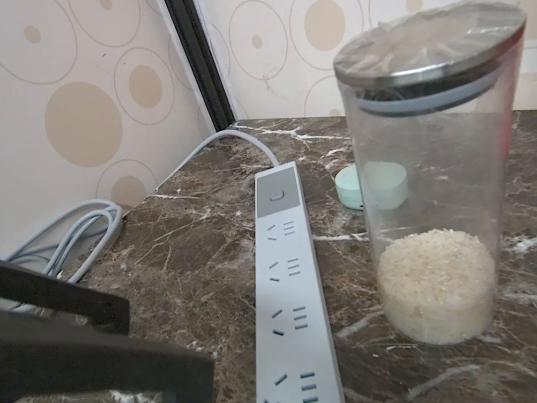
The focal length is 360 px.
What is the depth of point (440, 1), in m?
0.393
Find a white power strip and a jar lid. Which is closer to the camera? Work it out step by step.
White power strip: at (296, 360), depth ≈ 19.7 cm
Jar lid: at (439, 43), depth ≈ 12.9 cm
Comparison: 12.9 < 19.7
Answer: jar lid
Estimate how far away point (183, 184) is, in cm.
48.6
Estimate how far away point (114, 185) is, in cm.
53.5
